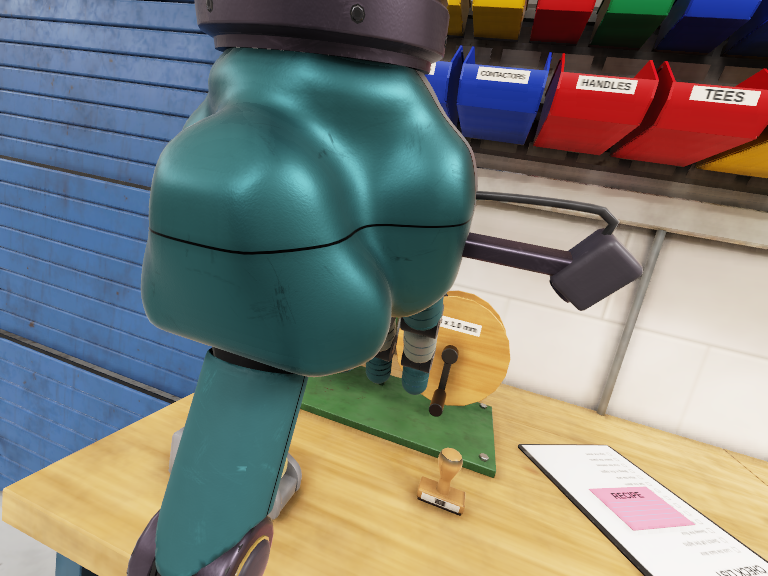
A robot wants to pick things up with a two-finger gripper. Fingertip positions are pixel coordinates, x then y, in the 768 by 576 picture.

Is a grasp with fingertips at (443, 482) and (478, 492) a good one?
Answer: No

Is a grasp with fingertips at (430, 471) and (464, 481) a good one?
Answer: Yes

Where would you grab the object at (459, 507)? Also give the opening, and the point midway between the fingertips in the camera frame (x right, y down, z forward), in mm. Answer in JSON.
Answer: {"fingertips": [[421, 464], [473, 479]], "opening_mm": 68, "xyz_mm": [83, 240, 460]}

